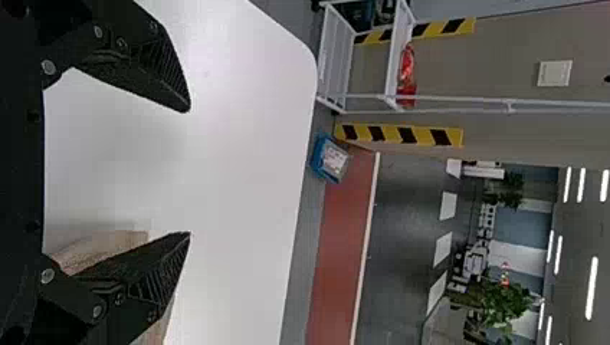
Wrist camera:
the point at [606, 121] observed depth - 135.4 centimetres
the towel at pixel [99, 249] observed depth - 23.1 centimetres
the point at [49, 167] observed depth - 21.0 centimetres
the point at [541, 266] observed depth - 1223.9 centimetres
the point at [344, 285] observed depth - 266.4 centimetres
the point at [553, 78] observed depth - 146.4 centimetres
